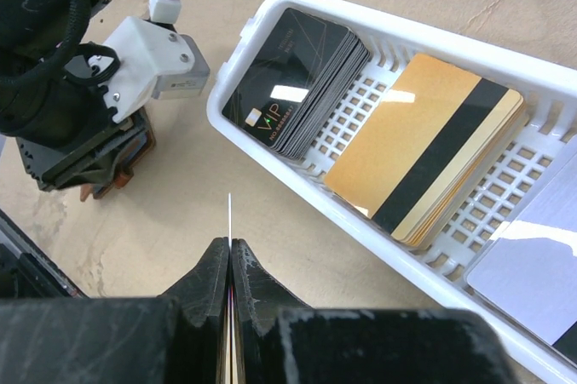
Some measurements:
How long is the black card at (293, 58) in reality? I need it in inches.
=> Maybe 3.3 in.
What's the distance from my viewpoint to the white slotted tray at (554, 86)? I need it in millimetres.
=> Estimated at 150 mm.
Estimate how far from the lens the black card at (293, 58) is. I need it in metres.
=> The black card at (293, 58) sits about 0.238 m away.
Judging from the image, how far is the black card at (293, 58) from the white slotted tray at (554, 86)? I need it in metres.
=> ~0.135 m
